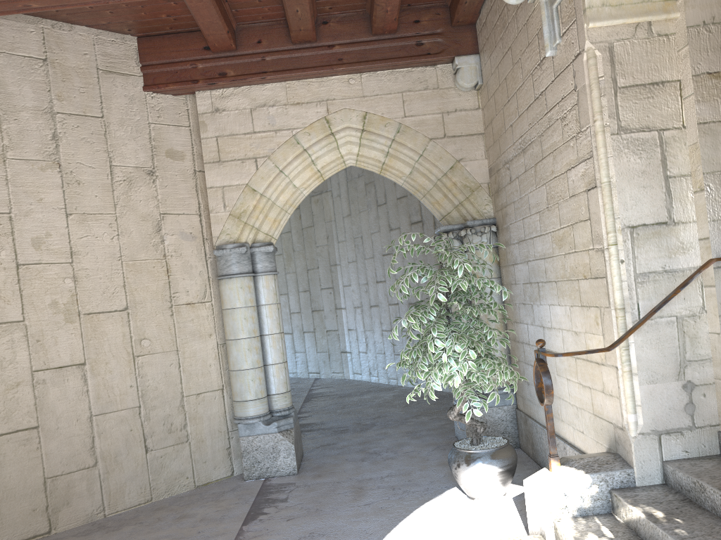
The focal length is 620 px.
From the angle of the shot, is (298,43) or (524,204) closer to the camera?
(524,204)

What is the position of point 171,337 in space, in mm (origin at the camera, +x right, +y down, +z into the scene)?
(-1379, 278, 4549)

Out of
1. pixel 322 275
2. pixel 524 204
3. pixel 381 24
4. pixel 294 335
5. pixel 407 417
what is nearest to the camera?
pixel 524 204

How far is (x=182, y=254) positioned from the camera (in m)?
4.65

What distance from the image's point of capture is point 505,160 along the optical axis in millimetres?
4214

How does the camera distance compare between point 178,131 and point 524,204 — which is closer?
point 524,204

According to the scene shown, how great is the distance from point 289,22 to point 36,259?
7.47 ft

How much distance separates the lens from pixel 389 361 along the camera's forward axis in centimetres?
856

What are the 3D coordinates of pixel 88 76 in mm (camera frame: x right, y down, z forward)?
(-1869, -1532, 4283)

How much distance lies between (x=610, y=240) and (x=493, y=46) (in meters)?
2.06

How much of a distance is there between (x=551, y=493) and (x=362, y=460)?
2.30m

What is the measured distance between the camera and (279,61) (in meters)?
4.56

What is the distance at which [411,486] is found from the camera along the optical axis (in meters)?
4.05

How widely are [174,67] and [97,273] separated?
1.61m

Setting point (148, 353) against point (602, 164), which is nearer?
point (602, 164)

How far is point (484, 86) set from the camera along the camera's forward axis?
178 inches

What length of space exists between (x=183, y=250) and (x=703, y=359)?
348 centimetres

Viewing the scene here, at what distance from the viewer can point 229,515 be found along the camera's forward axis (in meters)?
3.91

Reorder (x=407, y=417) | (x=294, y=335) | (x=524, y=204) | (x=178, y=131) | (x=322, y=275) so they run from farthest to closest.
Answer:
(x=294, y=335)
(x=322, y=275)
(x=407, y=417)
(x=178, y=131)
(x=524, y=204)

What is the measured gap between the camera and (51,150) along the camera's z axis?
4083mm

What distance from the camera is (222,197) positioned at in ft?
15.4

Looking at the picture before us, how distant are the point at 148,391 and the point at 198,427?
482 millimetres

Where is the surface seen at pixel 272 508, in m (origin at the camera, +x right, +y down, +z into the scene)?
(-0.56, 1.33, 3.94)
